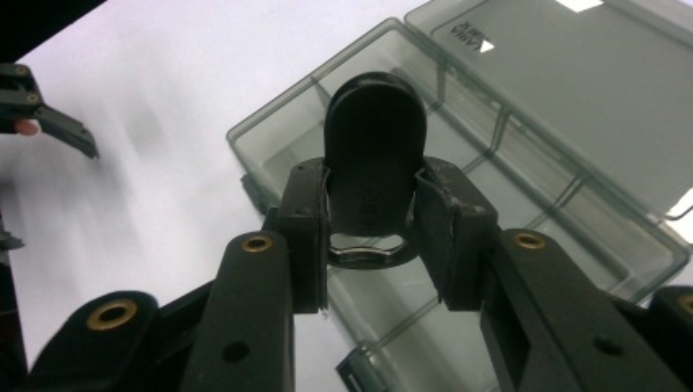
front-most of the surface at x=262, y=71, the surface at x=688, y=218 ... The surface at x=688, y=218
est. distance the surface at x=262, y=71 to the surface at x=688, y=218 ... 11.3 in
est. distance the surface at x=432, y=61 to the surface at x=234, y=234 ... 7.1 in
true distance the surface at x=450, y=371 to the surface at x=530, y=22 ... 9.1 in
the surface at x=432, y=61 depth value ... 9.8 in
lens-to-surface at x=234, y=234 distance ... 9.2 in
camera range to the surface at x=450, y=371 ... 7.0 in
